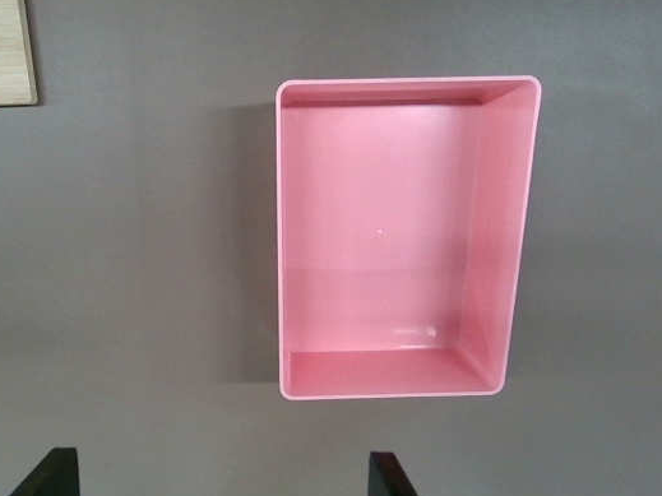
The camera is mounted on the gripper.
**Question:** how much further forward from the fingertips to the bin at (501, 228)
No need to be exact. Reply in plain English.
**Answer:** Only counting the approach direction, the bin at (501, 228) is forward of the fingertip plane by 35 centimeters.

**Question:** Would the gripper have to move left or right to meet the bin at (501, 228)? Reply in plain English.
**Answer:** To bring the tool in line with the bin at (501, 228), nudge it right.

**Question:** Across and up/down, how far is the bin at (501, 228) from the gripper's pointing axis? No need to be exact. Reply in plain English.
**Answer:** The sideways and vertical offset from the gripper's axis to the bin at (501, 228) is 26 centimeters to the right and 7 centimeters up.

